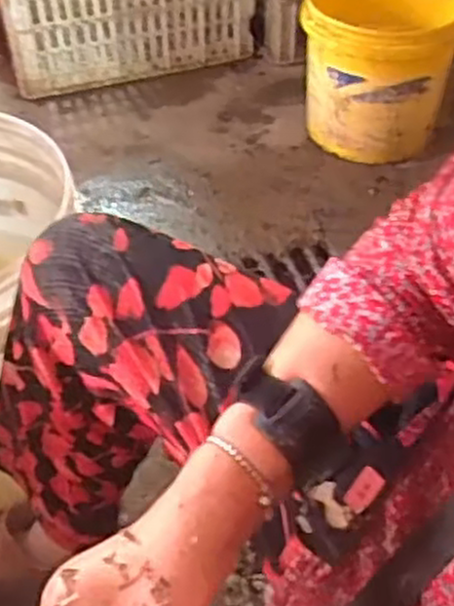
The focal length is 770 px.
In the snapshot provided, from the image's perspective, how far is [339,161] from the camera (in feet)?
4.53

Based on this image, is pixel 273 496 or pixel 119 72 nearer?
pixel 273 496

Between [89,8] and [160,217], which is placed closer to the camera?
[160,217]

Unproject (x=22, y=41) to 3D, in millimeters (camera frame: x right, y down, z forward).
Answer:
(-412, -527, 1512)

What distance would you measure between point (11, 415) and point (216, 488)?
0.41 meters

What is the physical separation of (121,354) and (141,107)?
106.4 centimetres

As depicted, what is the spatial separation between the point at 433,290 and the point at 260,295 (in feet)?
0.56

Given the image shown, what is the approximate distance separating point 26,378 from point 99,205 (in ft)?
2.31

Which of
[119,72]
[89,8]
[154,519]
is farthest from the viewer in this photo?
[119,72]

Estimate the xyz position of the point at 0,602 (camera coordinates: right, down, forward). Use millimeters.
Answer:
(-238, 313, 845)

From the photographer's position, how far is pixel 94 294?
0.55 meters

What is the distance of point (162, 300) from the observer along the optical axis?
1.785 ft

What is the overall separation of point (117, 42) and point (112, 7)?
9.8 cm

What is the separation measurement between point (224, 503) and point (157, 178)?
1.02m

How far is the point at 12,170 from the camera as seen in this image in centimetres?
89.1

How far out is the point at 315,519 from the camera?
39.8cm

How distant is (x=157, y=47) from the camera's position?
5.285 feet

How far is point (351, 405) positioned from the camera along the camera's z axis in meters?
0.41

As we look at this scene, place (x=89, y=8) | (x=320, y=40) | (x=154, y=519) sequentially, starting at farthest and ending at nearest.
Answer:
(x=89, y=8)
(x=320, y=40)
(x=154, y=519)

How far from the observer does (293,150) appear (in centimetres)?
140.5

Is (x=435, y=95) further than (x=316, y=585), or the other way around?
(x=435, y=95)

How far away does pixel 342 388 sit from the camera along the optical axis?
41.0cm

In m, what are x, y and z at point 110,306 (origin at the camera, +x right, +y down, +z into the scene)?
(-0.082, 0.002, 0.548)
